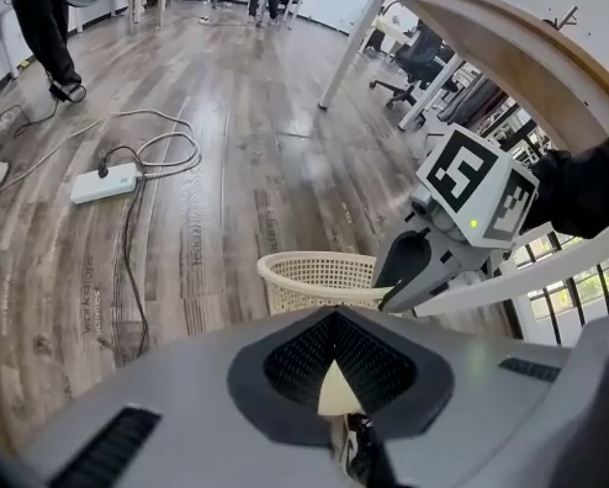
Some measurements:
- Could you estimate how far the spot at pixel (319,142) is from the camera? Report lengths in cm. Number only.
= 75.3
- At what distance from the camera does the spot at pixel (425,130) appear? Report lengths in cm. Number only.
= 135.1
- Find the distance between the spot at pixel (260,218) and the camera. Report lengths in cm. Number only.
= 53.9
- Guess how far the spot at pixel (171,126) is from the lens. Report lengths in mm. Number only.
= 556
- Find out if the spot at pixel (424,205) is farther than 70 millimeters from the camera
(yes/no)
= yes
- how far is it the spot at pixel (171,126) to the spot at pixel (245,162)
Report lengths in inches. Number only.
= 13.7
